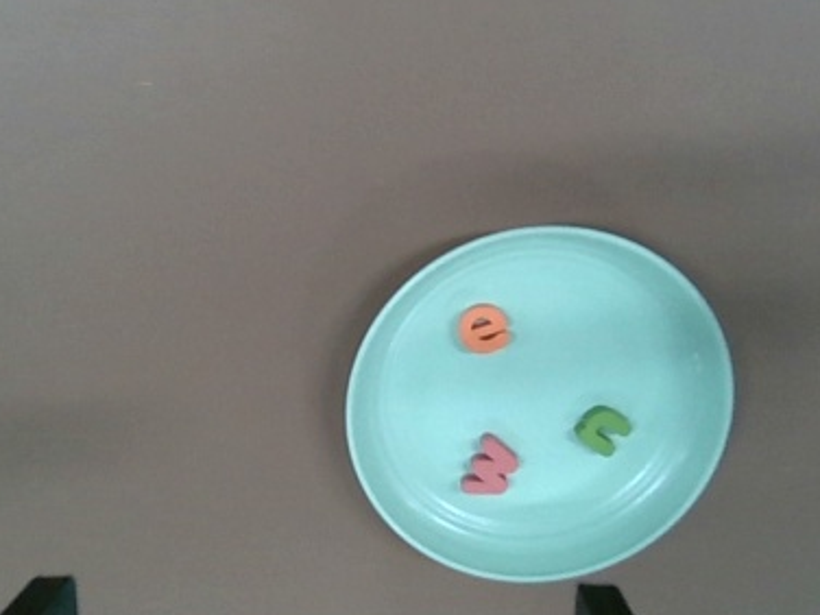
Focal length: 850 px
(1) How does the arm need to move the fingertips, in the gripper frame, to reach the green plate near (646, 334)?
Solution: 14.7 cm to the right; 0.6 cm up; 27.7 cm forward
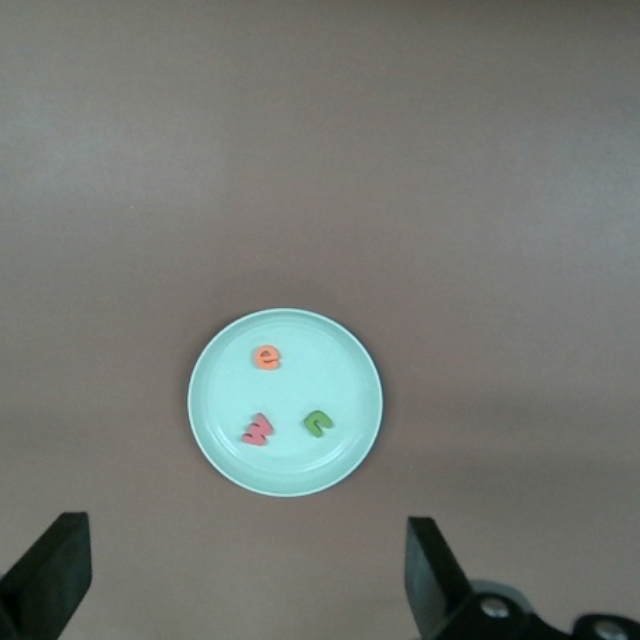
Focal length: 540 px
(2) How does the arm need to move the fingertips, in the gripper frame, to reach the green plate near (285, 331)?
Solution: 1.2 cm to the right; 1.6 cm up; 39.5 cm forward
